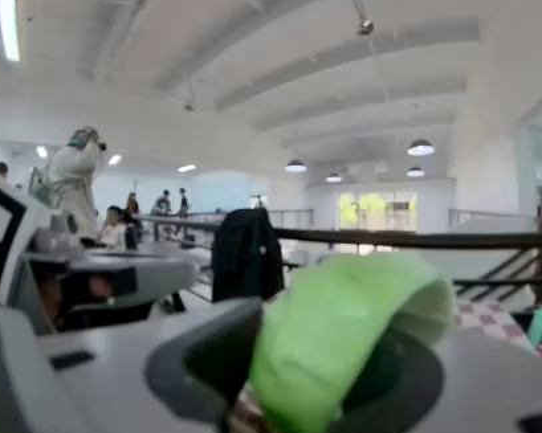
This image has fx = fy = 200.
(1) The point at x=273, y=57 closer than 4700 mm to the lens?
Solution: yes
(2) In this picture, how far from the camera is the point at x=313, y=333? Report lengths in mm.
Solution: 71 mm
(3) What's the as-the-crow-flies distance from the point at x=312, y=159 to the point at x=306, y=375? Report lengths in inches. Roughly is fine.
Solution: 275 in
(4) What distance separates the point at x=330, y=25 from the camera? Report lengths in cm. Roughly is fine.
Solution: 224 cm
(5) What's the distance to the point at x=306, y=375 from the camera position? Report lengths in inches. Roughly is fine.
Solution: 3 in
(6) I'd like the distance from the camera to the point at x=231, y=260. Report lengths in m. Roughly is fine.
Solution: 1.14 m
